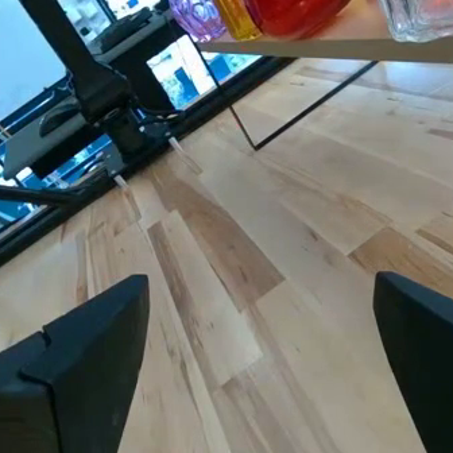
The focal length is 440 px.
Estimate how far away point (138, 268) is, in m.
0.467
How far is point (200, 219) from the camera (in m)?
0.480
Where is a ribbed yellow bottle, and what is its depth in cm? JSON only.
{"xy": [243, 31], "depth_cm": 32.9}
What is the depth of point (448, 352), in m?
0.077
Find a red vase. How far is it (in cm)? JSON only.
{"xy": [293, 0], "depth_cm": 23.4}
